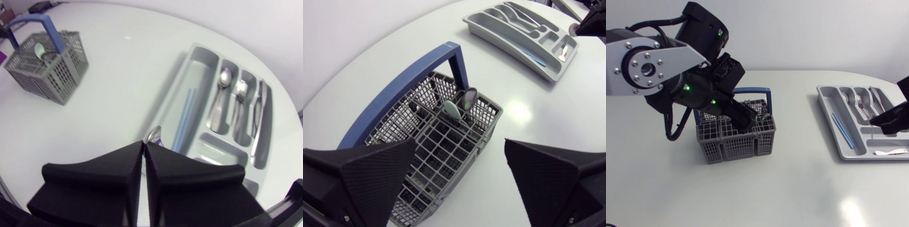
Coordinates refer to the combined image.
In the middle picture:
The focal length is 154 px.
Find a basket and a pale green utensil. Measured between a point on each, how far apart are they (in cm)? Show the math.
Basket: pixel (445, 152), depth ≈ 19.0 cm
Pale green utensil: pixel (451, 109), depth ≈ 19.4 cm
Difference in the image plane ≈ 5.6 cm
Depth difference = 19.4 - 19.0 = 0.4 cm
Straight-line distance = √(difference in the image plane² + depth difference²) = √(5.6² + 0.4²) = 5.6 cm
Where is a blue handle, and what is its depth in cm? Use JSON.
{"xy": [406, 87], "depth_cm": 12.4}
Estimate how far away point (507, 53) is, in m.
0.430
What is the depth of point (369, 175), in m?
0.053
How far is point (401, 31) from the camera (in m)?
0.564
